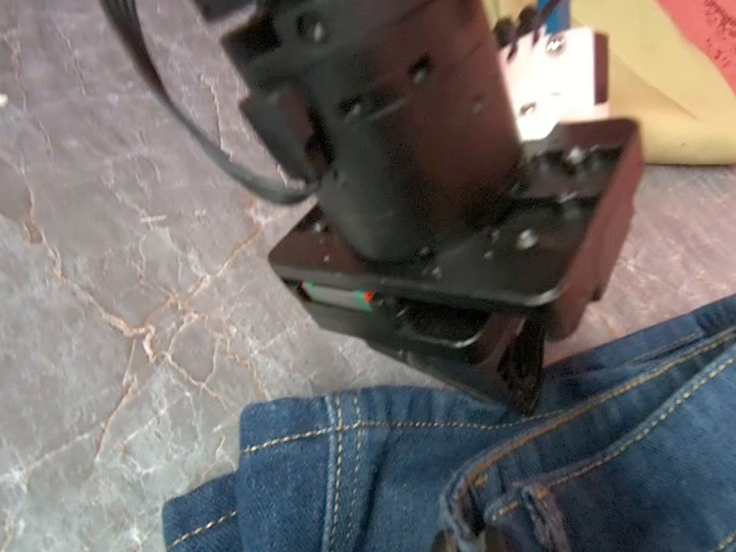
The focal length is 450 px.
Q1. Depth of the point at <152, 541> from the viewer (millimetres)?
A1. 151 millimetres

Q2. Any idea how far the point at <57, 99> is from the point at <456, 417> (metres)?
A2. 0.230 metres

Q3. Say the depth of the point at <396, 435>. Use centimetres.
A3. 15.8 centimetres

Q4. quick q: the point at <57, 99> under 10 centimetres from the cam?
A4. no

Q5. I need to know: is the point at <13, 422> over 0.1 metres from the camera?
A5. yes

